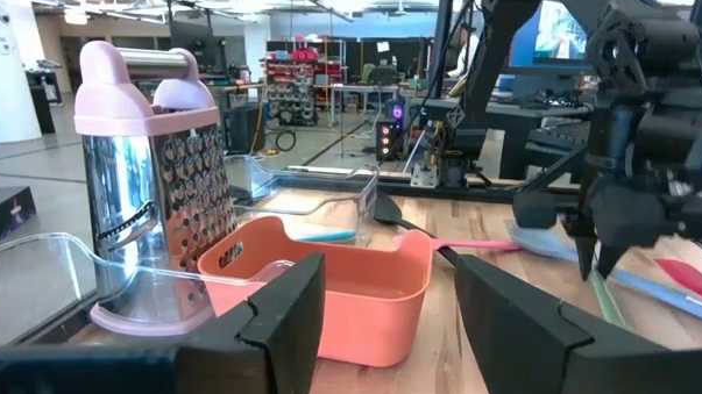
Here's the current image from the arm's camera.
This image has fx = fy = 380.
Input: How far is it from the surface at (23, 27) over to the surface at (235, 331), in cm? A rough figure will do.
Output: About 517 cm.
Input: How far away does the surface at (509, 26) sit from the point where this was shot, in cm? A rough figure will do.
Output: Close to 54 cm.
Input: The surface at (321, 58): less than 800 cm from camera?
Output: yes
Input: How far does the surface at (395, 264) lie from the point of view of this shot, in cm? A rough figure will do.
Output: Somewhere near 40 cm.
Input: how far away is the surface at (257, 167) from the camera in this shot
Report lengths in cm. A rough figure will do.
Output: Maybe 64 cm.
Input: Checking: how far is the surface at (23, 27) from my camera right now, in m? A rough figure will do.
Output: 3.77 m.
